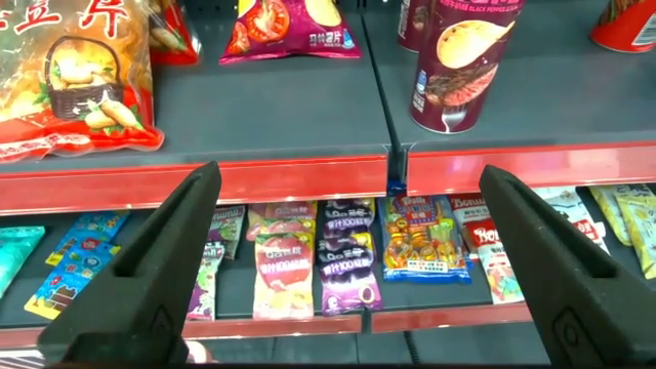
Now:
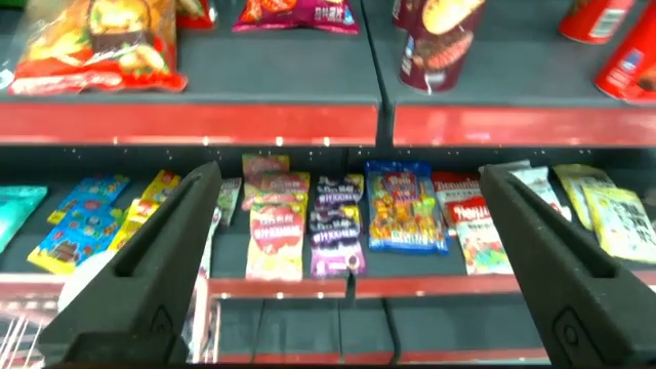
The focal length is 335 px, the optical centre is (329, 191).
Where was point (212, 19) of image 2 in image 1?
[196, 52]
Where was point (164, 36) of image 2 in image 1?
[136, 84]
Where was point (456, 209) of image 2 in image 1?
[477, 231]
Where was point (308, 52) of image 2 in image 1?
[303, 87]
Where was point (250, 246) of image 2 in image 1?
[257, 282]
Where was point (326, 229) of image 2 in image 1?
[337, 259]
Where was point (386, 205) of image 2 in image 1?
[400, 230]
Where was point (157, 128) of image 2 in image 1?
[134, 192]
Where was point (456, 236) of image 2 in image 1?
[479, 261]
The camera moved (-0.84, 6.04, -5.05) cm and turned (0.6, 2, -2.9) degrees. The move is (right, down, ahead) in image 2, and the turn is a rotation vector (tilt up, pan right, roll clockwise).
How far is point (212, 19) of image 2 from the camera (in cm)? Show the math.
In image 1: (196, 52)
Lens distortion: small
Without the rotation = (196, 52) rotated by (-0.6, -2, 2.9) degrees = (190, 47)
Shift in y = 47 - 19 = 28 px
Pixels from centre = 47 - 191 = -144 px
Depth = (focal length * move down - pixels from centre * move ahead) / shift = (335 * 6.04 - (-144) * (-5.05)) / 28 = (2023.4 - 727.2) / 28 = 1296.2 / 28 = 46.3 cm
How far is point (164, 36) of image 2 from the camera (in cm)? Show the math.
In image 1: (136, 84)
Lens distortion: small
Without the rotation = (136, 84) rotated by (-0.6, -2, 2.9) degrees = (127, 76)
Shift in y = 76 - 36 = 40 px
Pixels from centre = 76 - 191 = -115 px
Depth = (focal length * move down - pixels from centre * move ahead) / shift = (335 * 6.04 - (-115) * (-5.05)) / 40 = (2023.4 - 580.75) / 40 = 1442.65 / 40 = 36.1 cm
